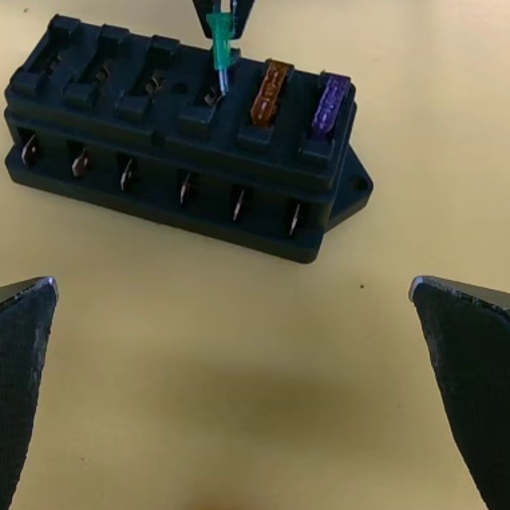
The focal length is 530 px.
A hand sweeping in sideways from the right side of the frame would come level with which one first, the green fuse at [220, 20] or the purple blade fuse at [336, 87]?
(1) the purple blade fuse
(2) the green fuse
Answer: (1) the purple blade fuse
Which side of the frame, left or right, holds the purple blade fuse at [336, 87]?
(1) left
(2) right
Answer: (2) right
